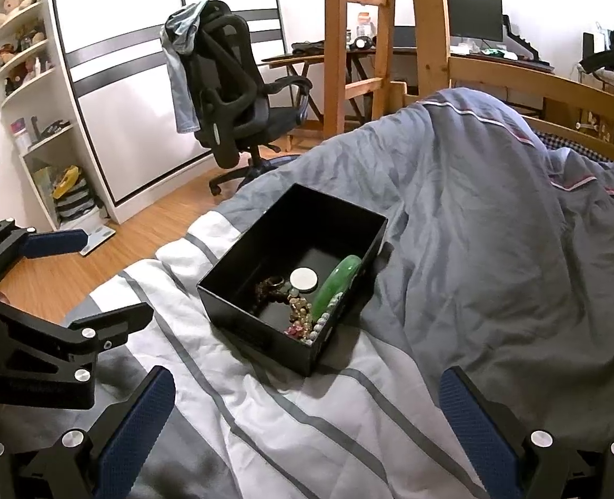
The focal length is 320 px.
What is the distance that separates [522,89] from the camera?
67.2 cm

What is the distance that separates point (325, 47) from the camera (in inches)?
26.51

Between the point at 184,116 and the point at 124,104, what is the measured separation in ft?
2.361

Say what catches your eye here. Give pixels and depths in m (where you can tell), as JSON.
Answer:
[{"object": "black open box", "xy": [224, 299]}, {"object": "green bangle", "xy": [336, 283]}, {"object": "gold bead strand", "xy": [301, 318]}, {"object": "white round disc", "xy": [302, 277], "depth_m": 0.360}]

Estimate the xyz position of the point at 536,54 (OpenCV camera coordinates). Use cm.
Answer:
(133.2, -120.0, 129.8)

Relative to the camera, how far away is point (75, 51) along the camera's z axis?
4.099 feet

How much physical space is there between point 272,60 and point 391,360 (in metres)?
2.216

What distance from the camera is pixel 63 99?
1.368 m

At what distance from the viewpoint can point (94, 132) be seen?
155.8 cm

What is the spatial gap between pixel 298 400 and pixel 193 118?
4.723ft

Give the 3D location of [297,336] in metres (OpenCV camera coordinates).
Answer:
(-0.009, 0.083, 0.305)

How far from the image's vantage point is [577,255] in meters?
0.283

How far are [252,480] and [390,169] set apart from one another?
0.437 metres

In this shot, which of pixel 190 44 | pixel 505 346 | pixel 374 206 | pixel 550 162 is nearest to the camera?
pixel 505 346

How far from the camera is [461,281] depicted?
0.318 m

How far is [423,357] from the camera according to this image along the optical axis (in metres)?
0.259

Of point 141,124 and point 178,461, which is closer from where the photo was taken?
point 178,461

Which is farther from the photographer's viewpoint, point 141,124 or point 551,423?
point 141,124
